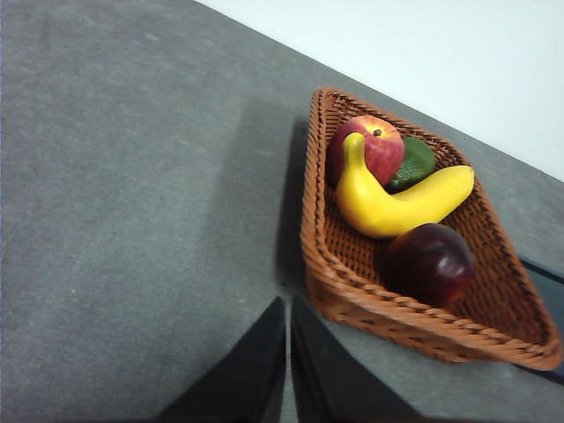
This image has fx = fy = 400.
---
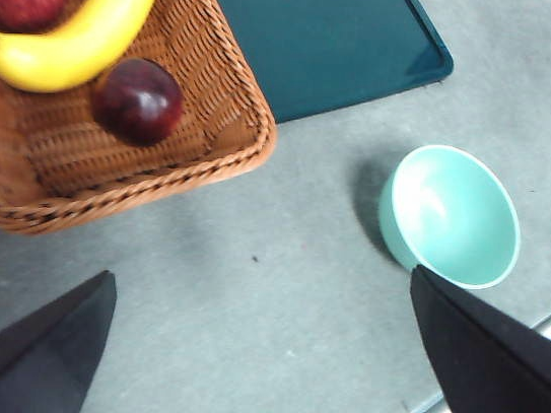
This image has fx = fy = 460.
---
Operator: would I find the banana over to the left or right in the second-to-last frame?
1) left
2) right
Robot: 2
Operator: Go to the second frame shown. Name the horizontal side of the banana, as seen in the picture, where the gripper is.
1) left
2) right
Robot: 2
